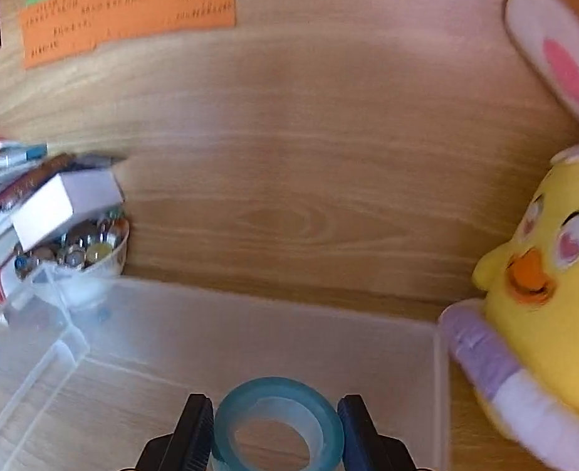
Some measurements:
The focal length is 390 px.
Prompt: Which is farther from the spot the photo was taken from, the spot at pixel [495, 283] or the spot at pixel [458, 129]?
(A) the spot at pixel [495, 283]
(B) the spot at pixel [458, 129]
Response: B

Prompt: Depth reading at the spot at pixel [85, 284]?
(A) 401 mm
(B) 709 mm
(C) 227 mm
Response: C

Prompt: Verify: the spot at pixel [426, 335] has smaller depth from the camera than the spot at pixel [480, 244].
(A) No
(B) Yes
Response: B

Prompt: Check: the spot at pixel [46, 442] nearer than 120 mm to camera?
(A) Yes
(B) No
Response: B

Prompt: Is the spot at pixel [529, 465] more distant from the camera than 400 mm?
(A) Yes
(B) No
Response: B

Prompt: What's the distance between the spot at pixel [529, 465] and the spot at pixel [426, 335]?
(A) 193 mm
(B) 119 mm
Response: B

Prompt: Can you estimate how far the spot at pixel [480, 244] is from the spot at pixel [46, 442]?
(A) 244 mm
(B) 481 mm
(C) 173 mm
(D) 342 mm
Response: D

